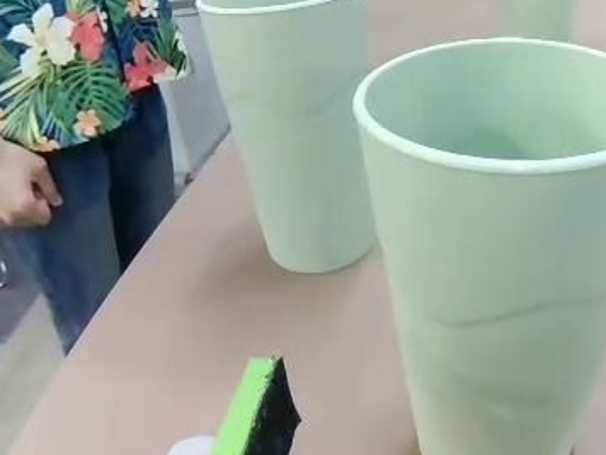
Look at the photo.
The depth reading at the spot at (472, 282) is 153 mm.
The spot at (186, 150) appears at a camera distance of 2399 mm.
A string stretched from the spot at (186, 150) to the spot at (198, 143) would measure 60 mm.
